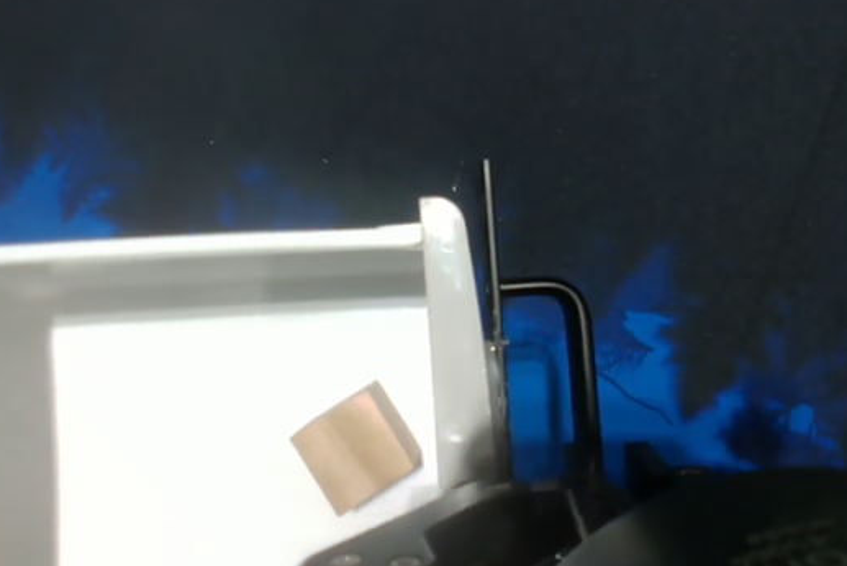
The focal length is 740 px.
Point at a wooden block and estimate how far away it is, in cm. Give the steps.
Pixel: (357, 447)
Opposite edges: (315, 476), (402, 421)
Apparent size = sqrt((402 - 315)**2 + (476 - 421)**2) = 103 px
Real size ~ 3.3 cm
Distance = focal length * real size / apparent size = 740 * 3.3 / 103 = 23.7 cm
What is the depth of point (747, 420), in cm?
37.0
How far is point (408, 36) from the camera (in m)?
0.375
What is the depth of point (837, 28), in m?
0.377
